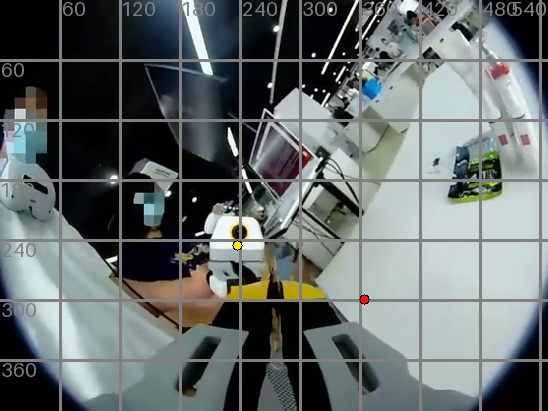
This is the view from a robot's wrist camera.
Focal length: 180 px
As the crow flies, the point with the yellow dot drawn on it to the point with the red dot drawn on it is 22.8 centimeters.
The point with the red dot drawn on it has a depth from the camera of 24.8 centimeters.
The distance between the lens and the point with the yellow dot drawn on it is 23.9 centimeters.
